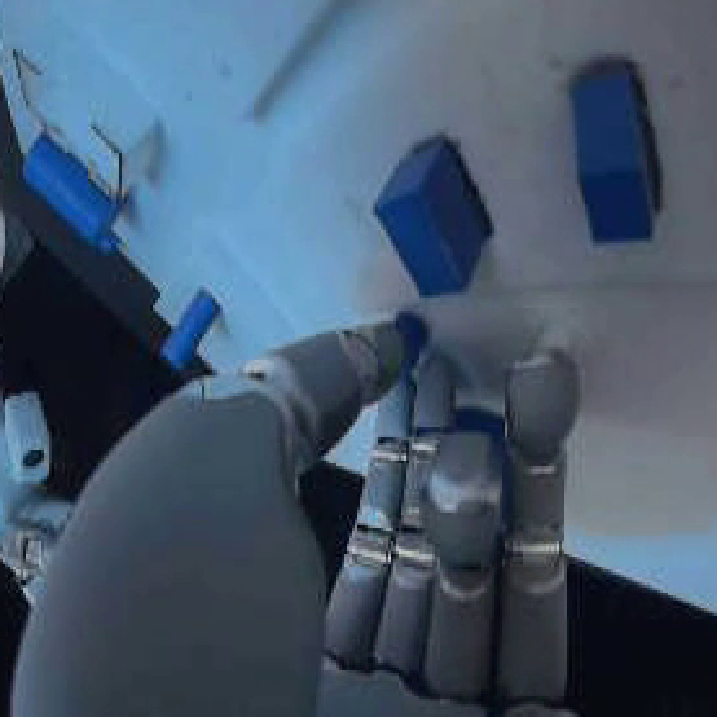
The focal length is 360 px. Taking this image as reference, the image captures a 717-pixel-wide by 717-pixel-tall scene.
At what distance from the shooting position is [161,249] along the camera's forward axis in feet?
0.635

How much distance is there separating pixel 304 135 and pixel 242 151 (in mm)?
29

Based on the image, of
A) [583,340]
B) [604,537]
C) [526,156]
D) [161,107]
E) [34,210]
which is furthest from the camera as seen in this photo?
[34,210]

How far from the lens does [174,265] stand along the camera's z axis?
0.196 meters

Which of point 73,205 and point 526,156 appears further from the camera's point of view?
point 73,205

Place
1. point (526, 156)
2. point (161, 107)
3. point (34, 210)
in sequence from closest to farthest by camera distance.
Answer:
point (526, 156)
point (161, 107)
point (34, 210)

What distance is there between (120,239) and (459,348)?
0.796 ft

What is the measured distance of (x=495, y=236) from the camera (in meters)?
0.078

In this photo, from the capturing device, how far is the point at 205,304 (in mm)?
175

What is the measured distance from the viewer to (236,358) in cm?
23.1

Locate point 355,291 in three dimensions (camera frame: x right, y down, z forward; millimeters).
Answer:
(-1, -19, 127)

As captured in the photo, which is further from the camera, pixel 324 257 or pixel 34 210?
pixel 34 210

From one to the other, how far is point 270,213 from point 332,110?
4.8cm

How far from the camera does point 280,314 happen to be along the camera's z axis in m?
0.167

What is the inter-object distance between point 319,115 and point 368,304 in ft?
0.190

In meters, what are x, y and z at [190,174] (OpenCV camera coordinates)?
(-0.065, -0.064, 0.129)

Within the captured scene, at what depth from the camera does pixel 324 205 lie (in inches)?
4.11

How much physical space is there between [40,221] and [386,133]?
1.848 feet

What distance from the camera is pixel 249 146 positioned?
0.339 ft

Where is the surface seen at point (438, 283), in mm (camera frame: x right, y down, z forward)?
(17, -13, 74)

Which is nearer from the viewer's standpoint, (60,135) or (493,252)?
(493,252)

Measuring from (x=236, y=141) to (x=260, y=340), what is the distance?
105 mm

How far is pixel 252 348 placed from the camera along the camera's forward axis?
0.682 ft
